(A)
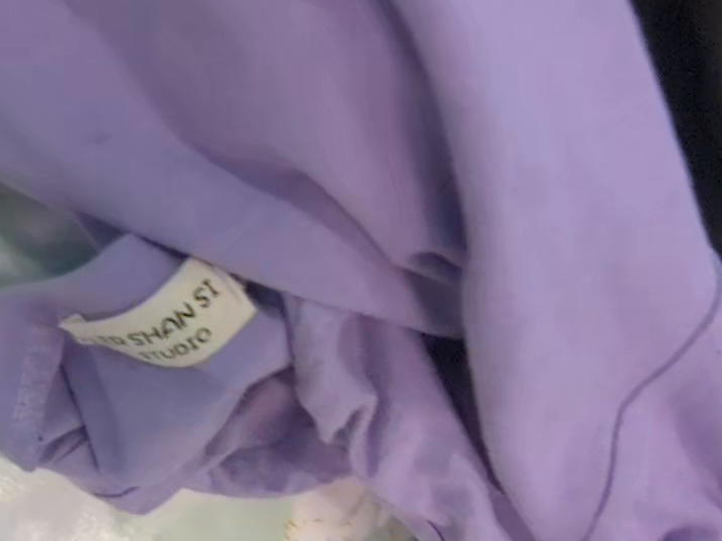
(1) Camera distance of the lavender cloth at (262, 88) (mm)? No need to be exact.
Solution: approximately 112 mm
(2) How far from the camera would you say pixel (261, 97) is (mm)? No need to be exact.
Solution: approximately 113 mm
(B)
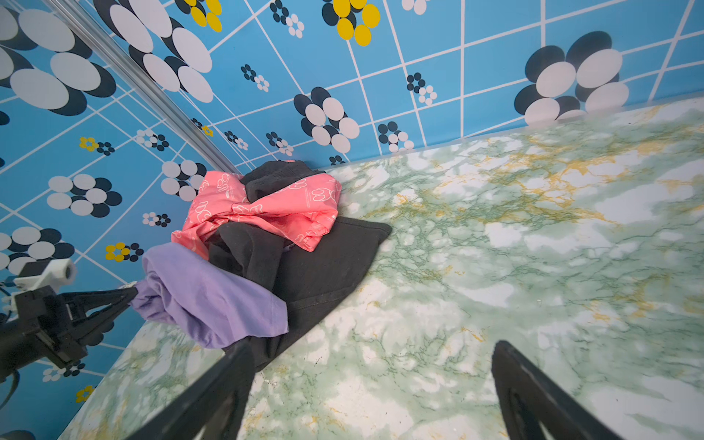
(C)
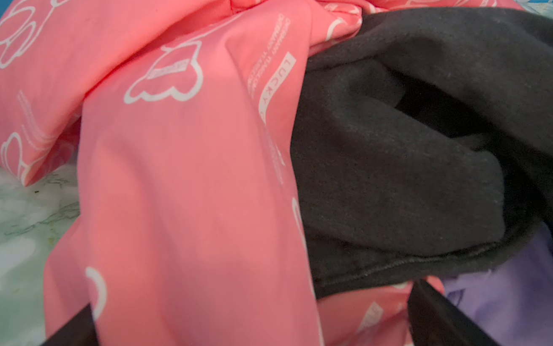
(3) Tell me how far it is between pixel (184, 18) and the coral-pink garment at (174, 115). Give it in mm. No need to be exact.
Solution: approximately 50 mm
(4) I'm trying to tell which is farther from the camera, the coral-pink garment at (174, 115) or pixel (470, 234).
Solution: pixel (470, 234)
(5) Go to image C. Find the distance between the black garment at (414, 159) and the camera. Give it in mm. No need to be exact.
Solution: approximately 119 mm
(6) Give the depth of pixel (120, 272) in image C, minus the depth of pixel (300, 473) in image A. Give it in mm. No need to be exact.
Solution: -114 mm
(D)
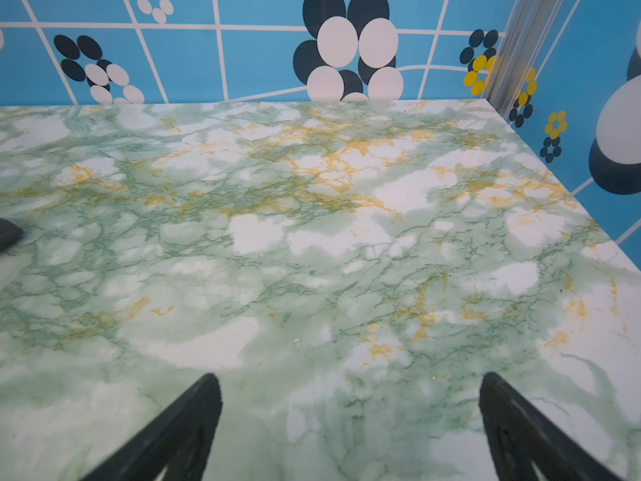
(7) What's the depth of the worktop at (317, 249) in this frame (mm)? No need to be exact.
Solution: approximately 214 mm
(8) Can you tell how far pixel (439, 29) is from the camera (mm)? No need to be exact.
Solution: approximately 342 mm
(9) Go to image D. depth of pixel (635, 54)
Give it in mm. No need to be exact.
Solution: approximately 223 mm
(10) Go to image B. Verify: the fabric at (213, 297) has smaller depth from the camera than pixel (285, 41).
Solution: yes
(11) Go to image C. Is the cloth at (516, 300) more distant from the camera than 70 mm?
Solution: yes
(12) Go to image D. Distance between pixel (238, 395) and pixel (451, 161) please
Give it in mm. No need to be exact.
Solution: approximately 274 mm
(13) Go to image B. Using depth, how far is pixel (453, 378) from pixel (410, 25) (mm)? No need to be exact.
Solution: approximately 506 mm
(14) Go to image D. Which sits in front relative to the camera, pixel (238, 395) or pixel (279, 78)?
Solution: pixel (238, 395)
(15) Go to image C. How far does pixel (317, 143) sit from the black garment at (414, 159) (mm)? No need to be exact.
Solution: approximately 39 mm
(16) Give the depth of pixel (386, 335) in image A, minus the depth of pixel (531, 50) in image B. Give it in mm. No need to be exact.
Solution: -244 mm
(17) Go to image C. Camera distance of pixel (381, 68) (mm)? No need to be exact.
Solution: approximately 128 mm
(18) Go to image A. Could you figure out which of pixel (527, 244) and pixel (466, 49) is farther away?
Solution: pixel (527, 244)
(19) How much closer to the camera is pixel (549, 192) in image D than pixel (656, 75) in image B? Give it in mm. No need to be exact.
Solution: 136 mm
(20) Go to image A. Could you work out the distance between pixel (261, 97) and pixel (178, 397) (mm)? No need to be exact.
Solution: approximately 60 mm
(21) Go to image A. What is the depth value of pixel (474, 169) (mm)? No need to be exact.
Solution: approximately 120 mm
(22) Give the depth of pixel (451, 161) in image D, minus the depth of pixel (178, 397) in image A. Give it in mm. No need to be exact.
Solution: 139 mm
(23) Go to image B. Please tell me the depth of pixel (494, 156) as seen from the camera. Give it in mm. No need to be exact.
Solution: approximately 446 mm
